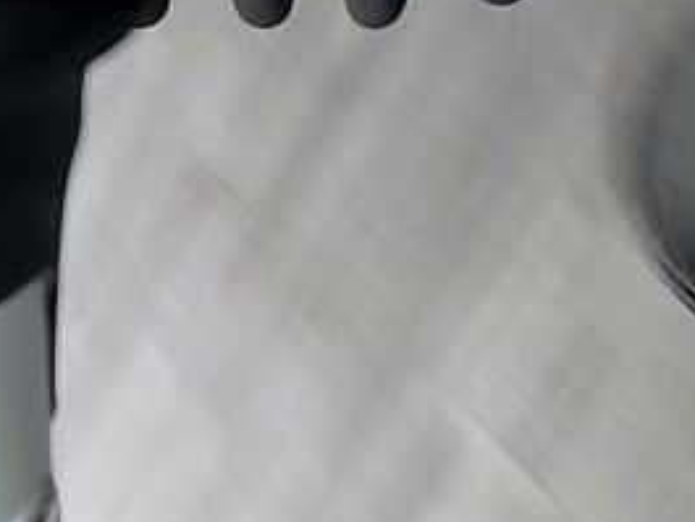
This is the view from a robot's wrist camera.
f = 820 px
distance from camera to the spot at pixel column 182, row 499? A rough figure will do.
Around 34 in.
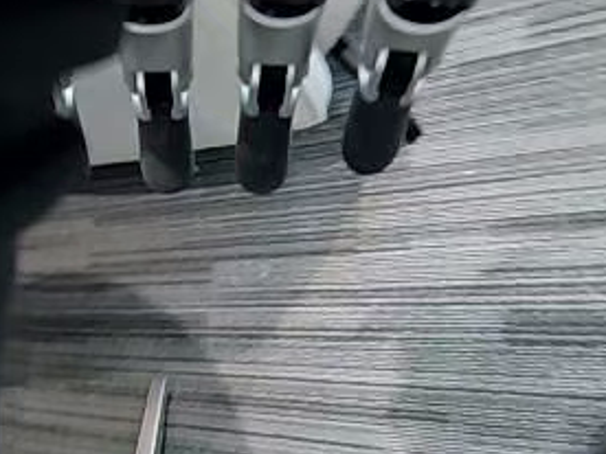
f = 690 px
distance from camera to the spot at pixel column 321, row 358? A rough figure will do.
Around 28 in.
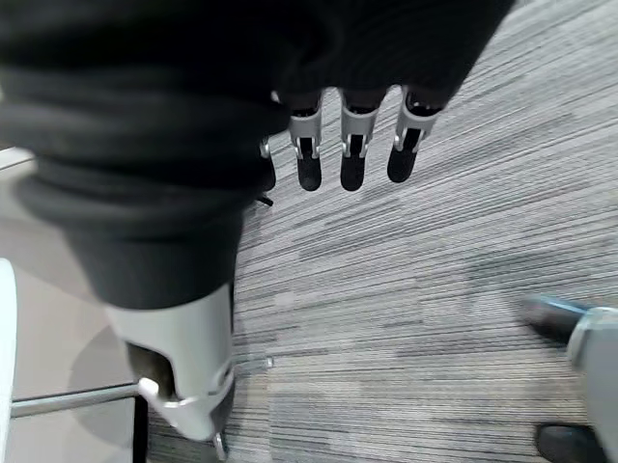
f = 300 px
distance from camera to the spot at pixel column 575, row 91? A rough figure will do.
Around 21 in.
